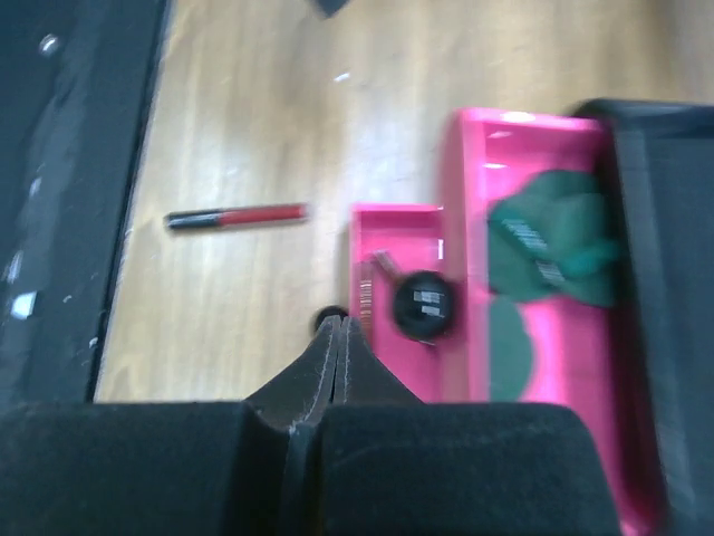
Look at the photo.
Measured from the camera, the spot at (556, 393) is 8 inches away.
Measured from the camera, the spot at (21, 48) is 13 inches away.
Measured from the camera, the spot at (617, 241) is 7 inches away.
Measured from the camera, the spot at (155, 362) is 12 inches away.
Measured from the camera, the spot at (475, 174) is 7 inches away.
Measured from the camera, the spot at (86, 278) is 12 inches away.
